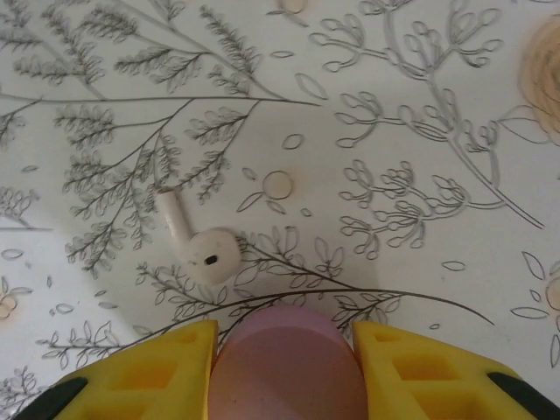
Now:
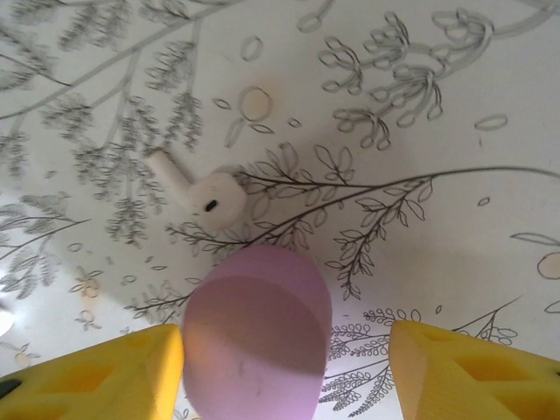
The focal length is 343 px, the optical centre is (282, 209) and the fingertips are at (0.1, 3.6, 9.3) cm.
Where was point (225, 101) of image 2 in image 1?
[253, 173]
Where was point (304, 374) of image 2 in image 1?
out of view
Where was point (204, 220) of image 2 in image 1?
[200, 271]
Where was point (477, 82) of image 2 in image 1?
[451, 232]
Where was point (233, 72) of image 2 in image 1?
[270, 152]
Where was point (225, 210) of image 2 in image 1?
[221, 268]
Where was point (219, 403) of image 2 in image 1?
out of view
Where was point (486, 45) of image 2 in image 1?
[462, 208]
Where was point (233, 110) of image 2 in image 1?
[256, 182]
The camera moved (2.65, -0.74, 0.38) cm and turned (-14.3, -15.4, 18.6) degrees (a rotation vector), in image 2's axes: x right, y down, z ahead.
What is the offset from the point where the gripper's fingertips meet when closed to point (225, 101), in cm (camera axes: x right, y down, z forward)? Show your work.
In image 1: (253, 173)
Lens distortion: small
With the camera's turn undone = (253, 173) rotated by (14.3, 15.4, -18.6) degrees = (320, 79)
Parallax in x = 320 - 225 = 95 px
Pixels from centre = 320 - 282 = 38 px
Depth = (focal length · move right - pixels from centre · move ahead) / parallax = (343 · 2.65 - 38 · 0.38) / 95 = (908.95 - 14.44) / 95 = 894.51 / 95 = 9.4 cm
Right of the camera = (x - centre x) · depth / focal length = (225 - 282) · 9.4 / 343 = -1.6 cm
Down from the camera = (y - centre y) · depth / focal length = (101 - 209) · 9.4 / 343 = -3.0 cm
From the fingertips = (right, down, depth) - fingertips = (-1.6, -3.0, 9.4) - (0.1, 3.6, 9.3) = (-1.7, -6.6, 0.1) cm
Between the fingers? no
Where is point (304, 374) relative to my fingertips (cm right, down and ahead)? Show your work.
In image 1: out of view, so can't triangulate
Estimated depth ≈ 8.5 cm
Right of the camera = (x - centre x) · depth / focal length = (304 - 282) · 8.5 / 343 = 0.5 cm
Down from the camera = (y - centre y) · depth / focal length = (374 - 209) · 8.5 / 343 = 4.1 cm
From the fingertips = (right, down, depth) - fingertips = (0.5, 4.1, 8.5) - (0.1, 3.6, 9.3) = (0.4, 0.5, -0.8) cm
Between the fingers? yes
